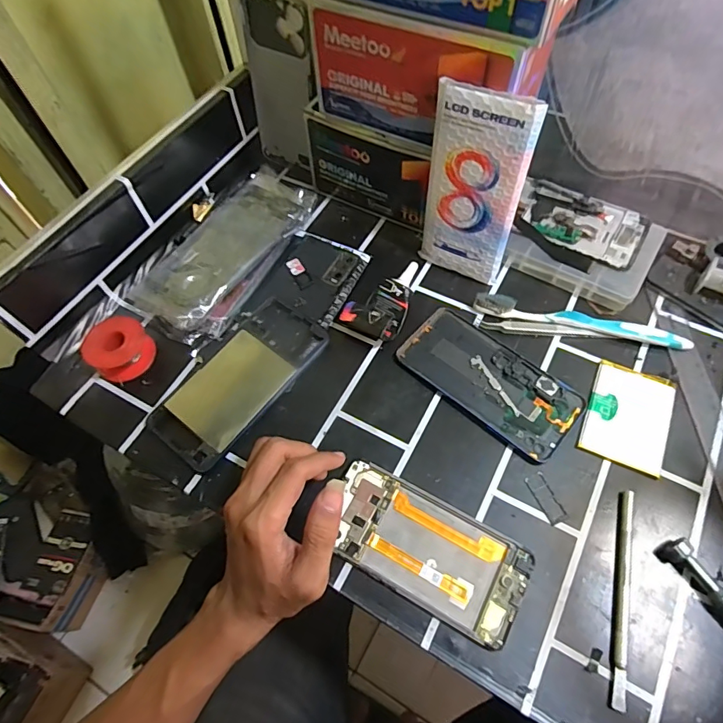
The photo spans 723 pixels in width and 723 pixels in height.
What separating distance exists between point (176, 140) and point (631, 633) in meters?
0.56

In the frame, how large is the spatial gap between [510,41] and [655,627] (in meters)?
0.41

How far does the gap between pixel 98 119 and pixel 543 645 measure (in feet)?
3.10

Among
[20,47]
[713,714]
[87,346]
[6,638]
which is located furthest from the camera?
[6,638]

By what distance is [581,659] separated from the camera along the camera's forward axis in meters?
0.30

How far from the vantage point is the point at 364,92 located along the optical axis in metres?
0.40

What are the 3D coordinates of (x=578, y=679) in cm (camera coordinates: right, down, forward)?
(14.2, 20.8, 30.0)

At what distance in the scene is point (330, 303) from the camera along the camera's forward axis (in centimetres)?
44.4

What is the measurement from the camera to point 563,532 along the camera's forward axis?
0.34 meters

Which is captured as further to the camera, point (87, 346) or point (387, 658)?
point (387, 658)

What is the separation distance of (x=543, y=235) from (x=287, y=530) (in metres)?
0.35

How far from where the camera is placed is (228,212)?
0.47m

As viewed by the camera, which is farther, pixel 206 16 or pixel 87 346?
pixel 206 16

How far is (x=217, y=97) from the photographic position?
47.5 centimetres

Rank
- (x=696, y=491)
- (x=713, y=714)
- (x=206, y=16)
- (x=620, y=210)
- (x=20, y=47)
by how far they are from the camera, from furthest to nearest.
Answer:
(x=206, y=16) > (x=20, y=47) > (x=620, y=210) > (x=696, y=491) > (x=713, y=714)

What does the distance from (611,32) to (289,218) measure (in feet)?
1.01

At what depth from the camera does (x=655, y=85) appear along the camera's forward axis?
0.38 m

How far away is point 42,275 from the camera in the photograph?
389 millimetres

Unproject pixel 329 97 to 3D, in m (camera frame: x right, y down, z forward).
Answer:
(-0.029, -0.238, 0.421)

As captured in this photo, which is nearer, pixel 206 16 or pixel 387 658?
pixel 206 16

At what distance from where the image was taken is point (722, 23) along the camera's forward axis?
0.33 m

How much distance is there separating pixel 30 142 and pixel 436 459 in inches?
31.67

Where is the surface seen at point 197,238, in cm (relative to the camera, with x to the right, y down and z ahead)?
(-15.9, -11.9, 45.3)
